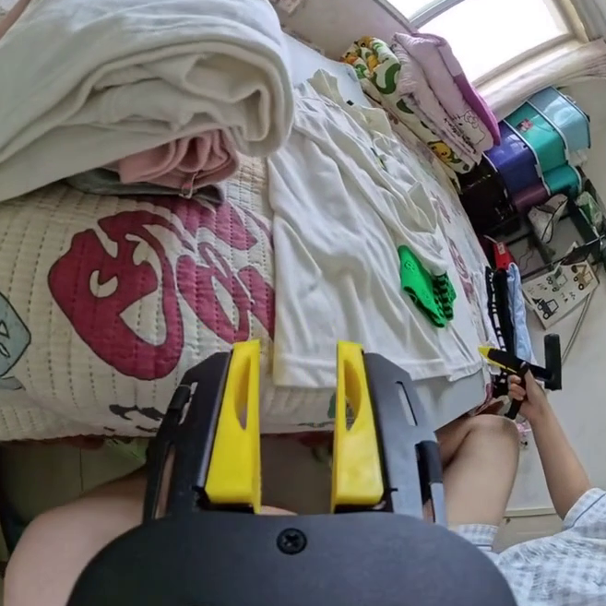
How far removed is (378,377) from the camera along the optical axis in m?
0.094

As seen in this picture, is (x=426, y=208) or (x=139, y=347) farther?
(x=426, y=208)

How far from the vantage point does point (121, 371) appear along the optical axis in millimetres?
133

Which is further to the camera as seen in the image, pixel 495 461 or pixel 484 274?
pixel 484 274

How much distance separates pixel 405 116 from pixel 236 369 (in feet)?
5.258

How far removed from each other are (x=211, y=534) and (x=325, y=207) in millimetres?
326

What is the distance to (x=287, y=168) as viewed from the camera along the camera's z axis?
0.314m

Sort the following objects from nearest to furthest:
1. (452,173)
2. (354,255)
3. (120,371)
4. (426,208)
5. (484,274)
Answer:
1. (120,371)
2. (354,255)
3. (426,208)
4. (484,274)
5. (452,173)

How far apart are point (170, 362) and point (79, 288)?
7.6 cm

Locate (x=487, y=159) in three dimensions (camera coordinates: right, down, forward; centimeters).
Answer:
(137.8, -113.1, 150.9)

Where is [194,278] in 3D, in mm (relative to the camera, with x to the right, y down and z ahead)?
(-82, -20, 185)

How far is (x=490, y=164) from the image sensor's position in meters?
1.504

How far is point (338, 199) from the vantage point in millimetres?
325

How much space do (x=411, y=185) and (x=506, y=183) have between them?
174.7cm

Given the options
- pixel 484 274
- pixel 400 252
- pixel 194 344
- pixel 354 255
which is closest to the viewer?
pixel 194 344

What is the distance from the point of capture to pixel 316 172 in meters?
0.327

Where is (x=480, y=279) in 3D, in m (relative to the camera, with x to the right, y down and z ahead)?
(0.616, -0.100, 0.782)

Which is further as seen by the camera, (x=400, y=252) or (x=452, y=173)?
(x=452, y=173)

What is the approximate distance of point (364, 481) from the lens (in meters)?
0.057

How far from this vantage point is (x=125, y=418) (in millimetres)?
159

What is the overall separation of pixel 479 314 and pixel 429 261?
1.560 ft

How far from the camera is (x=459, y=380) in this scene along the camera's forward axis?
40.0cm

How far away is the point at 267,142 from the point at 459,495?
623 millimetres
